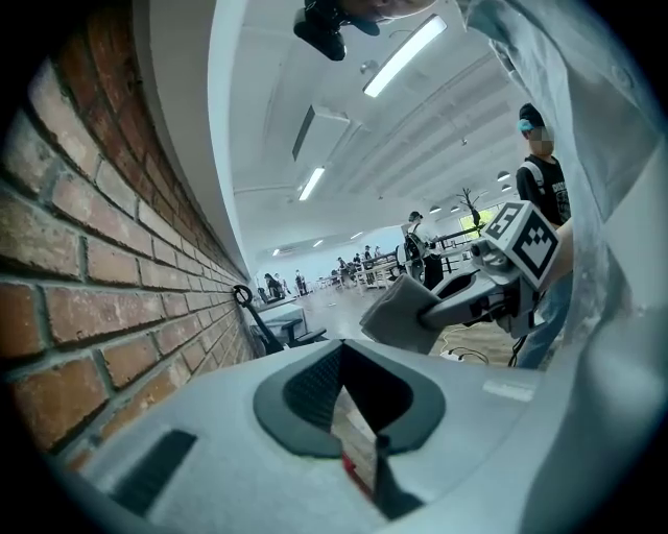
(1) how much farther is the point at (344, 244) compared to the point at (260, 175)
Use meters.
Solution: 2.84 metres
(2) Is the point at (305, 359) nearer the camera than the point at (474, 310), or is it the reverse?
Solution: the point at (305, 359)
(3) Tell me: the point at (416, 331) or the point at (414, 154), which is nearer the camera?
Solution: the point at (416, 331)
(4) How far away from the viewer does the point at (252, 227) sit (meters)?
Solution: 3.77 metres
